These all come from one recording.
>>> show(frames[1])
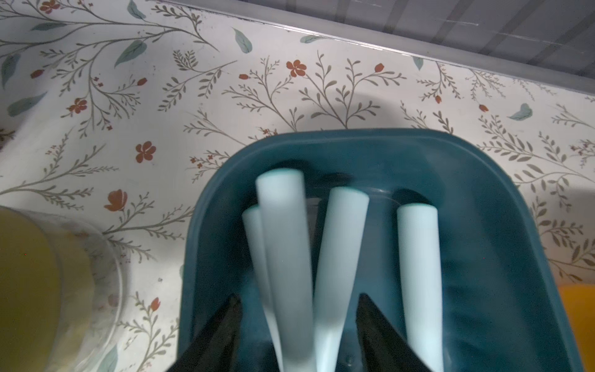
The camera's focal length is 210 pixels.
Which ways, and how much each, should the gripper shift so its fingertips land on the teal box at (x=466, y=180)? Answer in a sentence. You'd move 0.096 m to the right, 0.037 m up and 0.044 m forward.
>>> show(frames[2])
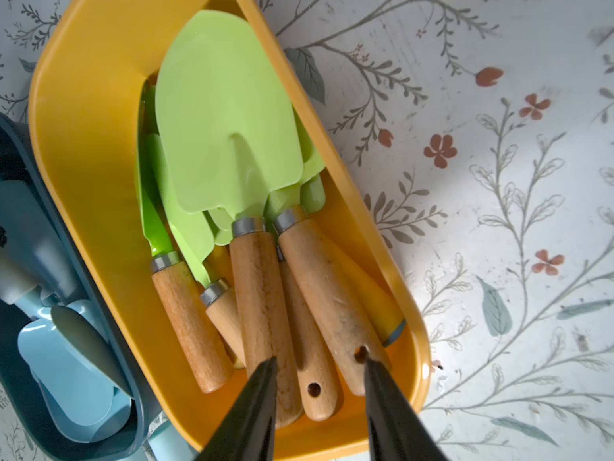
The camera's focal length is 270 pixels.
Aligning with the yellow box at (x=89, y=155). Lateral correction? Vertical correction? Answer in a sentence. Move 0.156 m to the left and 0.047 m up to align with the yellow box at (x=89, y=155).
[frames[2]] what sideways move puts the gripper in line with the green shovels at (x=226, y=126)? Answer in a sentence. I'd say 0.050 m to the left.
